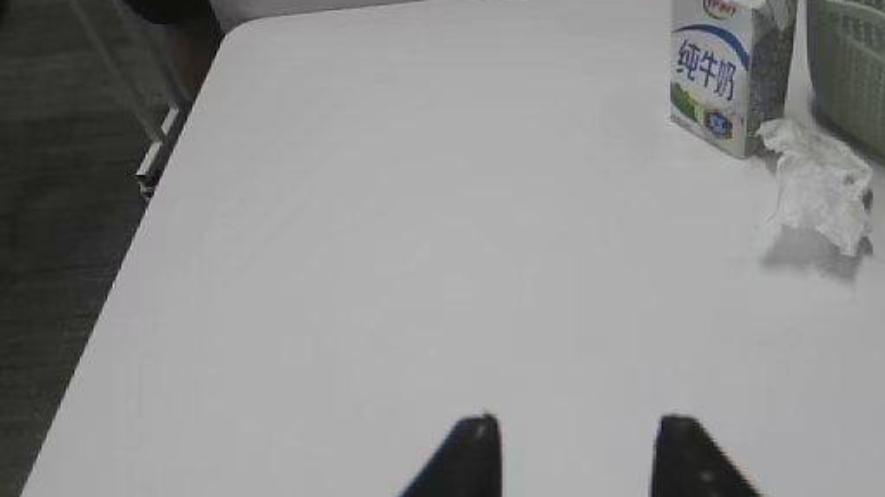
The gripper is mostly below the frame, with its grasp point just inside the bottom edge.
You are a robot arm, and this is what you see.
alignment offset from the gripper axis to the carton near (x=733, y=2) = right: 9.4 centimeters and up: 3.2 centimeters
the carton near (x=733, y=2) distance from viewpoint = 47.1 centimeters
